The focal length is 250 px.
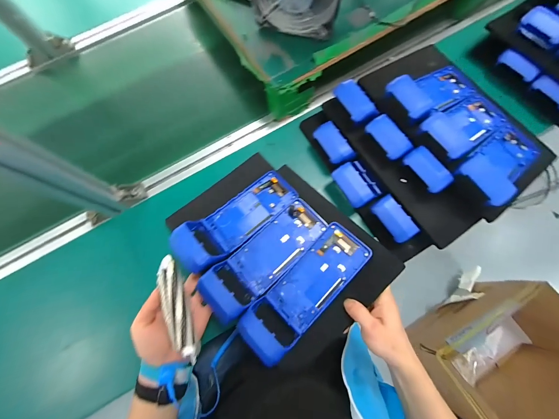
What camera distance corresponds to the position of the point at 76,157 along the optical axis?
0.480 meters

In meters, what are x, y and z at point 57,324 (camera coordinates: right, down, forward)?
(-0.497, 0.257, 0.568)

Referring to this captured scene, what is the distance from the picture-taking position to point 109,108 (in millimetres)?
578

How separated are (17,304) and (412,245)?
78.6 centimetres

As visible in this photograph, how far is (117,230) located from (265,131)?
1.252 ft

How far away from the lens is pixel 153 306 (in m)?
0.355

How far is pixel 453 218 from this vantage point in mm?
442

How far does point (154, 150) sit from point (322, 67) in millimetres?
406

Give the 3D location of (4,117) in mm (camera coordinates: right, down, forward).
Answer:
(-730, -245, 674)

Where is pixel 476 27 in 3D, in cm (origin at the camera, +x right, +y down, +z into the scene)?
(46.0, -42.6, 59.4)

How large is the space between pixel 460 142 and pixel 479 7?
0.478 metres

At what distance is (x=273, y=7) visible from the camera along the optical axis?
45.4cm

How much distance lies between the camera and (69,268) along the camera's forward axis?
1.791 feet

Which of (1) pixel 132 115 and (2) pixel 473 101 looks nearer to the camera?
(2) pixel 473 101

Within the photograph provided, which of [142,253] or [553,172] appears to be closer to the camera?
[142,253]

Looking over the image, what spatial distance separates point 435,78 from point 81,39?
2.857ft

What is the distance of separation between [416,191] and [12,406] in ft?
2.911

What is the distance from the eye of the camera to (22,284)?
505 mm

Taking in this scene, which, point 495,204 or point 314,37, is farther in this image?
point 314,37

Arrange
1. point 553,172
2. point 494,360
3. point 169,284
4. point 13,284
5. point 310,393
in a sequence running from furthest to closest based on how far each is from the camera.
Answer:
point 553,172 > point 494,360 > point 13,284 > point 310,393 > point 169,284

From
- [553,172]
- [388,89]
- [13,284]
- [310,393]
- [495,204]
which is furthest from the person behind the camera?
[553,172]

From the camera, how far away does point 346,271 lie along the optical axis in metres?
0.397

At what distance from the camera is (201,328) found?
386 mm
